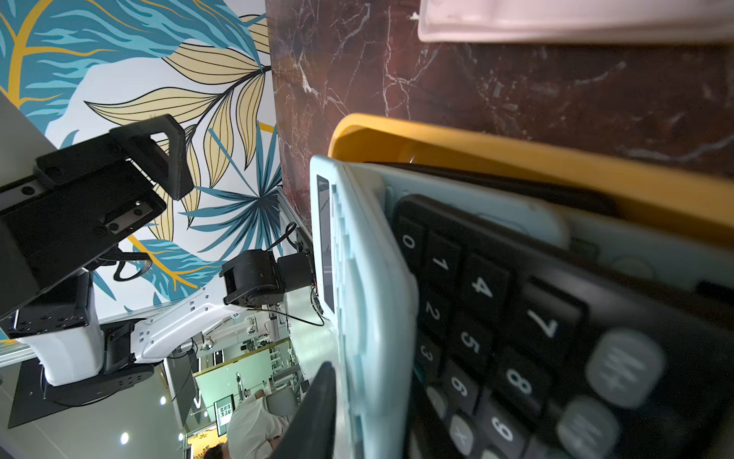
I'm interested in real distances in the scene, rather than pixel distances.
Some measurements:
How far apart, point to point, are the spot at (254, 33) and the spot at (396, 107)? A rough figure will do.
53 centimeters

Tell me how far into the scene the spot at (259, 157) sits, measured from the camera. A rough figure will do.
67 centimeters

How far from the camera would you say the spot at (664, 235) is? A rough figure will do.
7 centimeters

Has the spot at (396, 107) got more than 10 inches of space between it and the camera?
no

